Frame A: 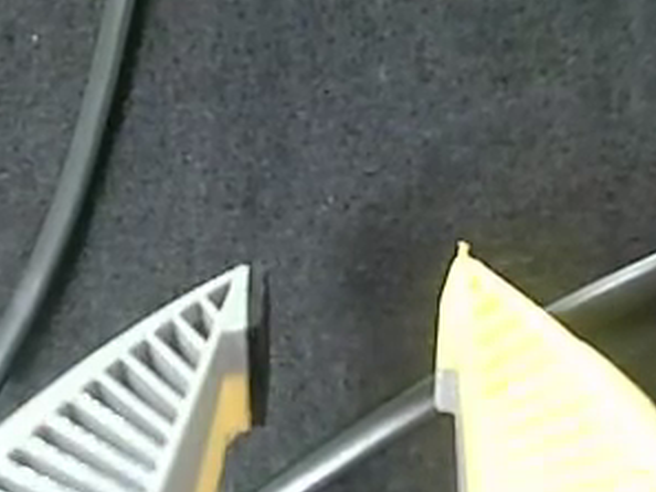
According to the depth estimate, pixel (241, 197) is 14.1 cm from the camera.
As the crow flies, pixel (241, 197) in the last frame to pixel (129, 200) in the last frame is 1.8 cm.
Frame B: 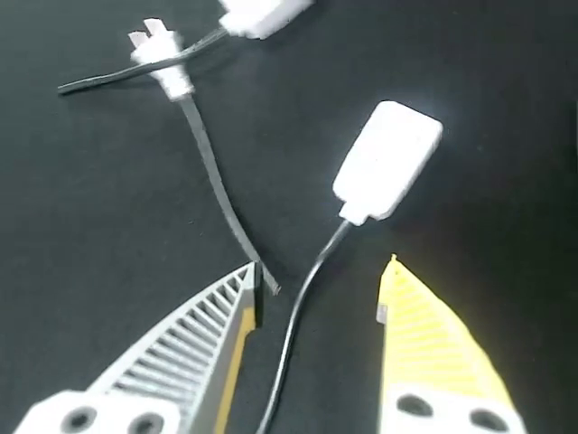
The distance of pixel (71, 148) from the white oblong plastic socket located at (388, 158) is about 19.7 cm.
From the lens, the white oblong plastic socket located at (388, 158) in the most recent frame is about 18.4 cm away.
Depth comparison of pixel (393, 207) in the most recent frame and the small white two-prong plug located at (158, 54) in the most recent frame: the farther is the small white two-prong plug located at (158, 54) in the most recent frame.
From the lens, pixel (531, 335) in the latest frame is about 17.8 cm away.
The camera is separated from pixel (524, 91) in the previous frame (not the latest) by 12.8 cm.
